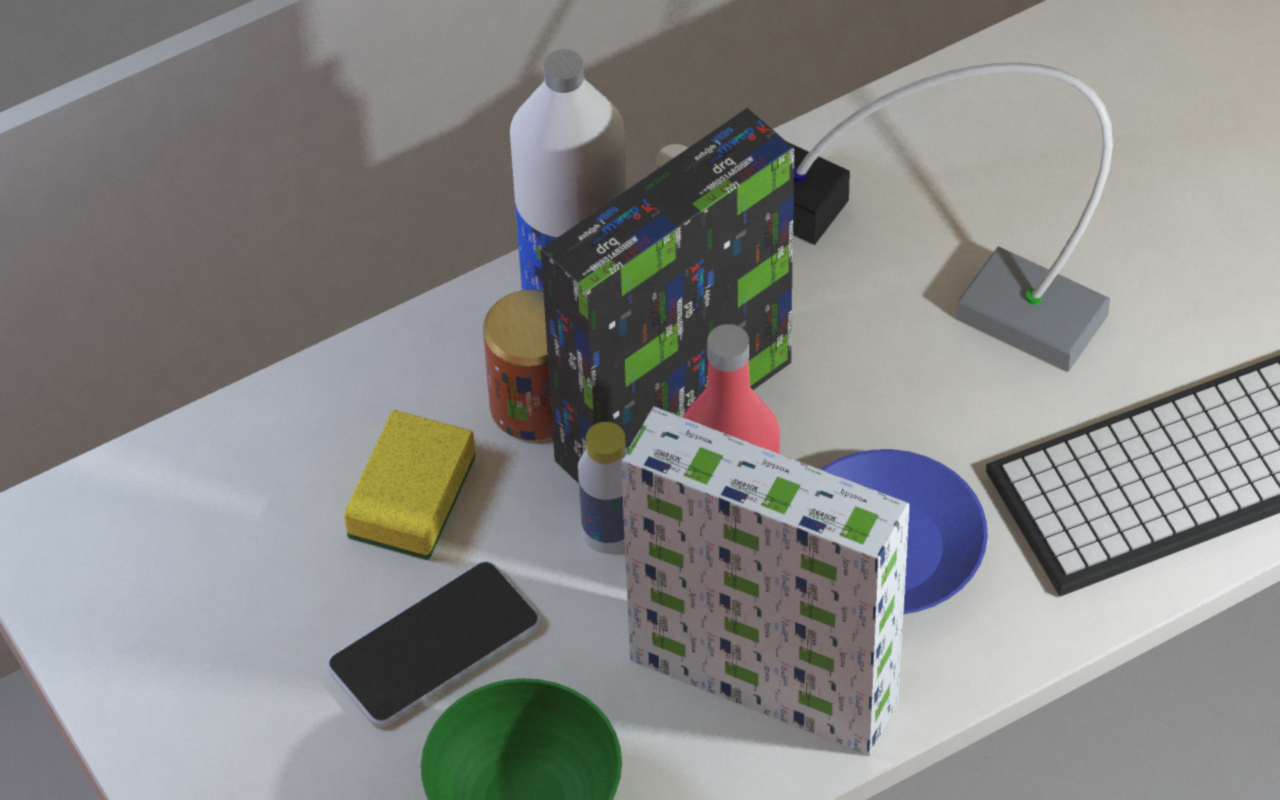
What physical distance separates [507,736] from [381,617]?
15.6cm

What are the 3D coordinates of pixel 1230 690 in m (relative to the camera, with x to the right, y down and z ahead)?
(0.553, 0.272, 3.857)

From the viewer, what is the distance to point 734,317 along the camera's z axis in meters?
3.206

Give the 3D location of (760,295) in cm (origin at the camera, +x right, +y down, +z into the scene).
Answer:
(9.4, -8.1, 321.3)

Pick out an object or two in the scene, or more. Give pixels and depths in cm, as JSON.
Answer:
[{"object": "can", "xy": [518, 366], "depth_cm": 319.8}, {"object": "box", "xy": [670, 284], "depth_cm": 310.4}]

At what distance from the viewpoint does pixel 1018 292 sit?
3.325 m

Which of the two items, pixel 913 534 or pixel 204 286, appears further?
pixel 204 286

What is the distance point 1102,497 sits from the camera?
126.69 inches

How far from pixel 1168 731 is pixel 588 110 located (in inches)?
40.49

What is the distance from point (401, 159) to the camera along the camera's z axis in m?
3.643

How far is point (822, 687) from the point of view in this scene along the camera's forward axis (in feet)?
10.032

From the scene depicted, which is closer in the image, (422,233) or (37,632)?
(37,632)

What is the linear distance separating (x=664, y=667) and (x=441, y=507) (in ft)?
0.727

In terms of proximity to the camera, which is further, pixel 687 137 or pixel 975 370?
pixel 687 137

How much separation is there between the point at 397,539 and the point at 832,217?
0.474 metres

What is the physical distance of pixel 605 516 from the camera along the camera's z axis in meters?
3.176

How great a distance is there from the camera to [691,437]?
295.4 cm

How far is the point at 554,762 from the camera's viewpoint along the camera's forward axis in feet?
10.172
